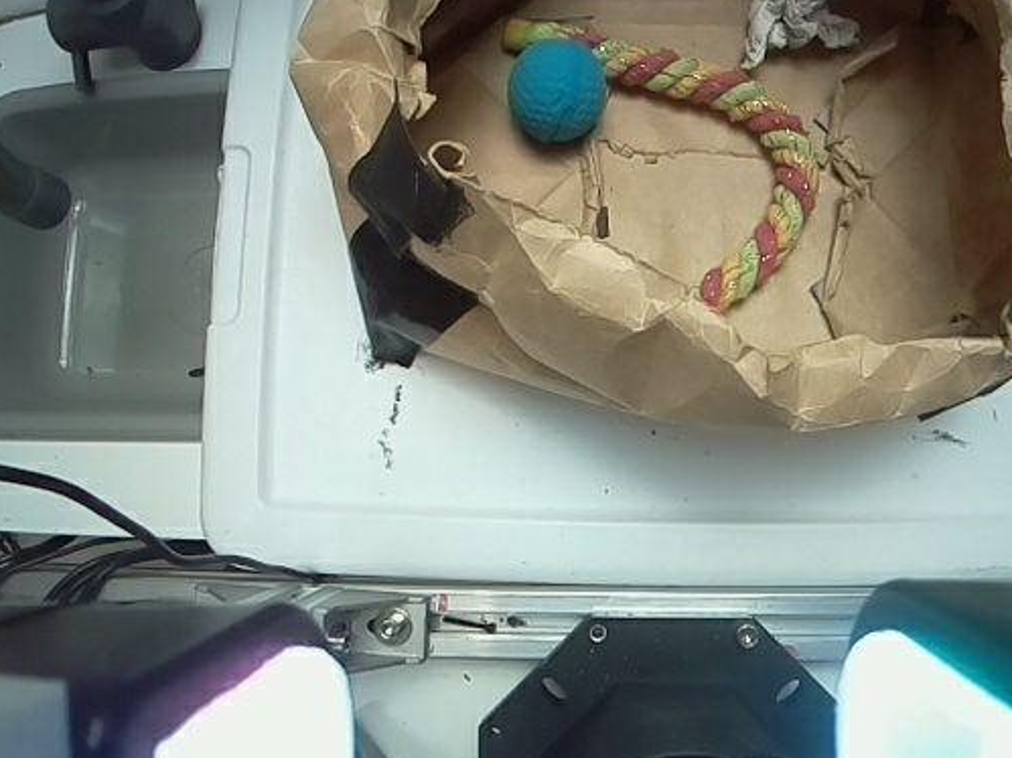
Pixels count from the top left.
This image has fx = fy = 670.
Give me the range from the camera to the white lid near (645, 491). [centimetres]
The white lid near (645, 491) sits about 28.6 cm away.

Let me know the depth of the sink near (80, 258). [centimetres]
The sink near (80, 258) sits about 30.7 cm away.

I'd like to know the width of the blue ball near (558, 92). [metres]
Something like 0.042 m.

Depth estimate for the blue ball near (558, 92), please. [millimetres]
The blue ball near (558, 92) sits about 276 mm away.

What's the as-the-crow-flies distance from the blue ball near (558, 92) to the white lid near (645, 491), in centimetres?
About 17.2 cm, straight-line.

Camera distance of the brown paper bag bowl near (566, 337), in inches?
7.9 in, roughly.

